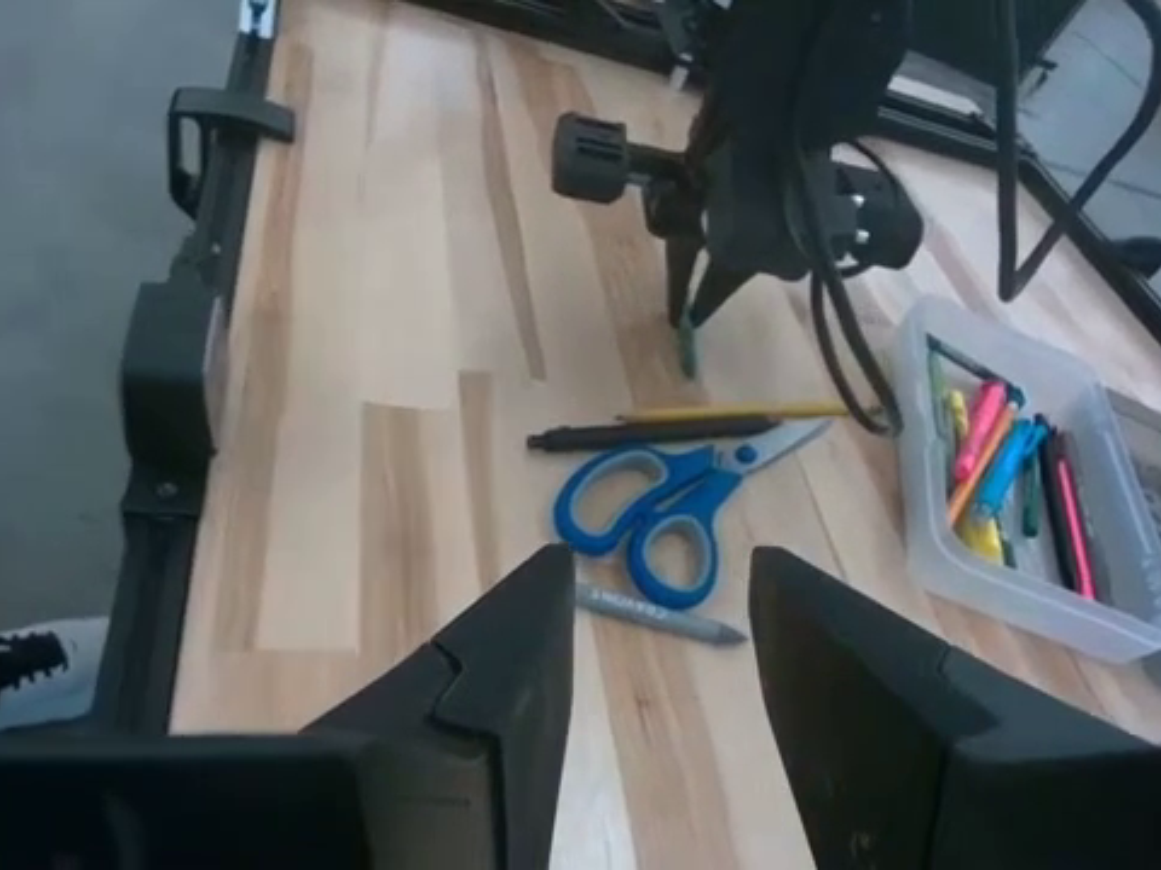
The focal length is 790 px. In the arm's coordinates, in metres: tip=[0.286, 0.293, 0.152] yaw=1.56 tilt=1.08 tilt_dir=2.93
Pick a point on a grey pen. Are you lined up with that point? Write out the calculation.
Grey pen: at (605, 602)
Going straight down, the gripper lands at: (424, 841)
Error right in the picture: about 0.060 m
Error up in the picture: about 0.091 m
Picture right, in the arm's axes = (cos(yaw), sin(yaw)) = (cos(1.56), sin(1.56)) = (0.011, 1.000)
Picture up, in the arm's axes = (-sin(yaw), cos(yaw)) = (-1.000, 0.011)
Move = error right * picture right + error up * picture up = 0.060 * (0.011, 1.000) + 0.091 * (-1.000, 0.011) = (-0.090, 0.061) m
Target = tip + move = (0.286, 0.293) + (-0.090, 0.061) = (0.196, 0.354) m
Distance to move = sqrt((-0.090)^2 + 0.061^2) = 0.109 m
Lined up (within 0.02 m)? 0.109 >= 0.02, so no
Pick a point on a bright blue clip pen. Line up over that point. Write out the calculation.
Bright blue clip pen: at (1019, 445)
Going straight down, the gripper lands at: (424, 841)
Error right in the picture: about 0.311 m
Error up in the picture: about 0.226 m
Picture right, in the arm's axes = (cos(yaw), sin(yaw)) = (cos(1.56), sin(1.56)) = (0.011, 1.000)
Picture up, in the arm's axes = (-sin(yaw), cos(yaw)) = (-1.000, 0.011)
Move = error right * picture right + error up * picture up = 0.311 * (0.011, 1.000) + 0.226 * (-1.000, 0.011) = (-0.223, 0.313) m
Target = tip + move = (0.286, 0.293) + (-0.223, 0.313) = (0.063, 0.606) m
Distance to move = sqrt((-0.223)^2 + 0.313^2) = 0.384 m
Lined up before moving (within 0.02 m)? 0.384 >= 0.02, so no
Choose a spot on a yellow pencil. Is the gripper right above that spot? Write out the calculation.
Yellow pencil: at (789, 409)
Going straight down, the gripper lands at: (424, 841)
Error right in the picture: about 0.172 m
Error up in the picture: about 0.230 m
Picture right, in the arm's axes = (cos(yaw), sin(yaw)) = (cos(1.56), sin(1.56)) = (0.011, 1.000)
Picture up, in the arm's axes = (-sin(yaw), cos(yaw)) = (-1.000, 0.011)
Move = error right * picture right + error up * picture up = 0.172 * (0.011, 1.000) + 0.230 * (-1.000, 0.011) = (-0.228, 0.175) m
Target = tip + move = (0.286, 0.293) + (-0.228, 0.175) = (0.058, 0.468) m
Distance to move = sqrt((-0.228)^2 + 0.175^2) = 0.287 m
Lined up (within 0.02 m)? 0.287 >= 0.02, so no
